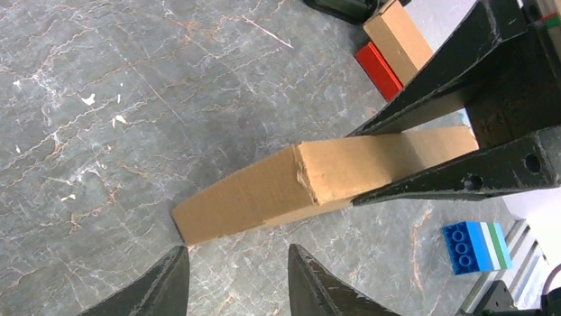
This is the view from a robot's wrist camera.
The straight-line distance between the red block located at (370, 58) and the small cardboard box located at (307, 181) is 0.393m.
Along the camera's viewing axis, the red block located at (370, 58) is 0.504m out.
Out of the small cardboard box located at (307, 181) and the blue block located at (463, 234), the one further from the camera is the blue block.
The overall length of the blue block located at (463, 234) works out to 0.062m.
